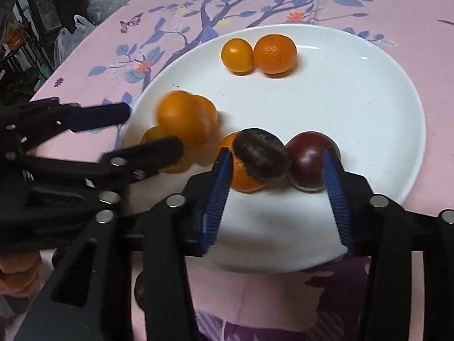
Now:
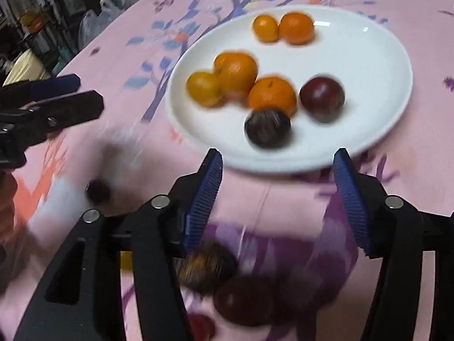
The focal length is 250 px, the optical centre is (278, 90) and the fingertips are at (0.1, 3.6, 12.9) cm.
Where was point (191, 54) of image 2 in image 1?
[153, 90]
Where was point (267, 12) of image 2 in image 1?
[240, 35]
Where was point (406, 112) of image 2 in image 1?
[422, 167]
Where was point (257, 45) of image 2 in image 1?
[228, 77]
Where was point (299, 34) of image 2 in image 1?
[278, 62]
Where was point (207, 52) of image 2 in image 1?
[171, 87]
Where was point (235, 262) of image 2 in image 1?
out of view
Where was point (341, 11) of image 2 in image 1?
[328, 30]
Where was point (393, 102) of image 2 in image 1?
[405, 154]
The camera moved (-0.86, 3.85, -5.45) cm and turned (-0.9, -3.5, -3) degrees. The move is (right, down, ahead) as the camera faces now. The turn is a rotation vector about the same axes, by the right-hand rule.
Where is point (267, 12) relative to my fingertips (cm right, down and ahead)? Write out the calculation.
In image 1: (240, 35)
Lens distortion: small
With the camera's turn undone = (240, 35) rotated by (0.9, 3.5, 3) degrees = (258, 30)
Parallax in y = 30 - 12 = 18 px
Pixels from centre = 30 - 90 = -60 px
Depth = (focal length * move down - pixels from centre * move ahead) / parallax = (250 * 3.85 - (-60) * (-5.45)) / 18 = (962.5 - 327) / 18 = 635.5 / 18 = 35.3 cm
Right of the camera ~ -1.7 cm
Down from the camera ~ -11.4 cm
Offset = (right, down, depth) - fingertips = (-1.7, -11.4, 35.3) - (0.1, 3.6, 12.9) = (-1.8, -15.0, 22.4) cm
Is that point where the fingertips would close? no
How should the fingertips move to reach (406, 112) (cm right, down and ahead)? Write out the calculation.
In image 1: (422, 167)
Lens distortion: too large to triangulate
Depth ~ 21.6 cm
Right of the camera ~ 12.3 cm
Down from the camera ~ 2.1 cm
Offset = (right, down, depth) - fingertips = (12.3, 2.1, 21.6) - (0.1, 3.6, 12.9) = (12.2, -1.5, 8.7) cm
Is that point where the fingertips would close? no
